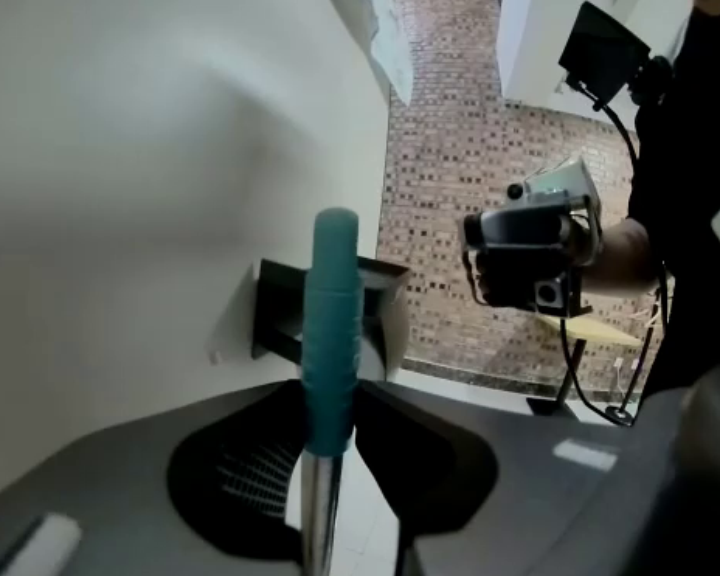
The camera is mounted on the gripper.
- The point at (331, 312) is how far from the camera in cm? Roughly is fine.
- That's 9 centimetres.
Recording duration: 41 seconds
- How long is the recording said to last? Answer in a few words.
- 41 seconds
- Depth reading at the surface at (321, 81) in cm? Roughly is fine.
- Approximately 20 centimetres.
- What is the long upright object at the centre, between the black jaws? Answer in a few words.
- A metal rod with a coloured grip
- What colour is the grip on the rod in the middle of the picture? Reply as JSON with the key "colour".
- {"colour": "teal"}
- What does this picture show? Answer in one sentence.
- A fisheye view from a gripper shows its black jaws around a rod with a teal grip, with a pale wall on the left and a person in black holding a device on the right, in front of a tiled surface.
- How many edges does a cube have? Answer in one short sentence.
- A cube has 12 edges.
